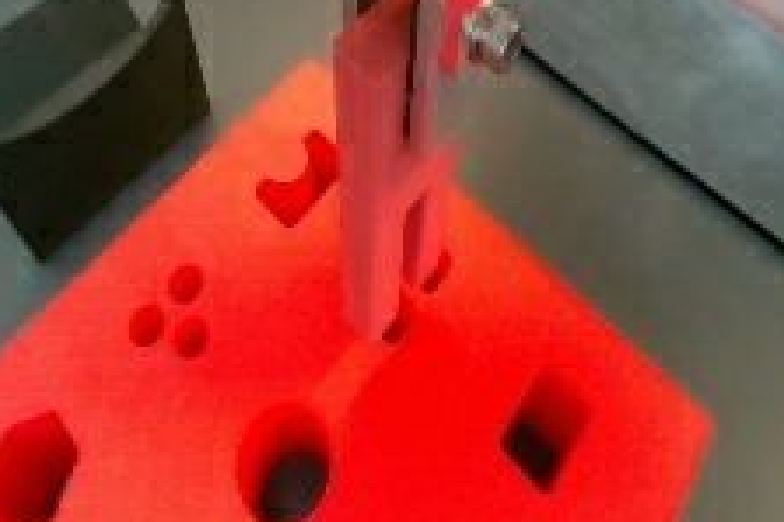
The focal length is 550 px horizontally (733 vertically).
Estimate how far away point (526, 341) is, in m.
0.227
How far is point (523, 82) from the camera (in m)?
0.361
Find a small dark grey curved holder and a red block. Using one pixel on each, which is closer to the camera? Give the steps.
Small dark grey curved holder: pixel (68, 117), depth ≈ 27.5 cm
Red block: pixel (512, 467), depth ≈ 20.4 cm
Compare the depths: 20.4 < 27.5
Closer: red block
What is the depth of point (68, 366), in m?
0.221
